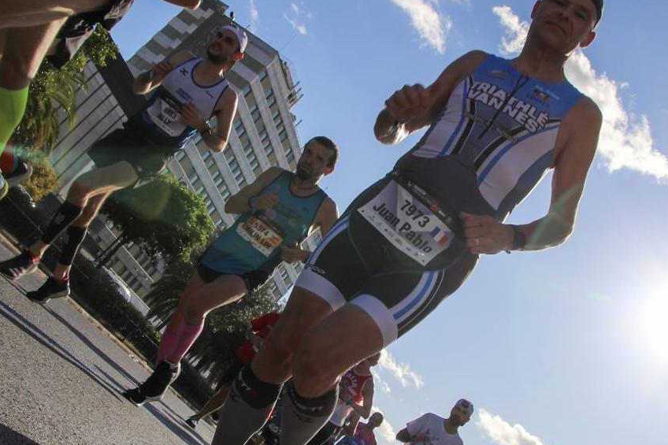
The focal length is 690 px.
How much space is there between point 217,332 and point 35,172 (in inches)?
644

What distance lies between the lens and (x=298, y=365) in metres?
2.40

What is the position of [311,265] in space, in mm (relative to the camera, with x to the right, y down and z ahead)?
(-89, 175, 2771)

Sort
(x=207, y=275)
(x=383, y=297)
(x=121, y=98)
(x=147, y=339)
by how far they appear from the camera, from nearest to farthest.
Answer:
1. (x=383, y=297)
2. (x=207, y=275)
3. (x=147, y=339)
4. (x=121, y=98)

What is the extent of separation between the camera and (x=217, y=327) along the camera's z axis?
3820 cm

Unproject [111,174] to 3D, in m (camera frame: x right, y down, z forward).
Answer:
(-1.53, -0.33, 4.79)

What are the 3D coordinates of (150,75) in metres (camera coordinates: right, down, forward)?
(-1.30, -1.05, 4.96)

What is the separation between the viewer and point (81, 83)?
24115mm

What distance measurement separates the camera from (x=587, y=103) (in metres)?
2.92

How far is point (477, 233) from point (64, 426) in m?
1.63

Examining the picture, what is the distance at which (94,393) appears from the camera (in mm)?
3524

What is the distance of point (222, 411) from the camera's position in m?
2.63

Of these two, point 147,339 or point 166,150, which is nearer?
point 166,150

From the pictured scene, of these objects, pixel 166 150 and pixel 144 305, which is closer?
pixel 166 150

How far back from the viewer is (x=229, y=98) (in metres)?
5.11

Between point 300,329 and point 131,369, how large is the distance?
20.6 feet

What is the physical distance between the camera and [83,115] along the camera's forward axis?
50328 millimetres

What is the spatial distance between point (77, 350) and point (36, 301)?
50 centimetres

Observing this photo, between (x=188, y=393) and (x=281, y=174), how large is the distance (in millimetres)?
19786

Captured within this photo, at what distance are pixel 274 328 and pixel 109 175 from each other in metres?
2.64

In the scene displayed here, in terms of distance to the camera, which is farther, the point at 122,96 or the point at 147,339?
the point at 122,96

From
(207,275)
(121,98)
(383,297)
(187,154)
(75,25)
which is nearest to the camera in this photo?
(383,297)

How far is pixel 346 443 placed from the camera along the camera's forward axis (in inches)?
428
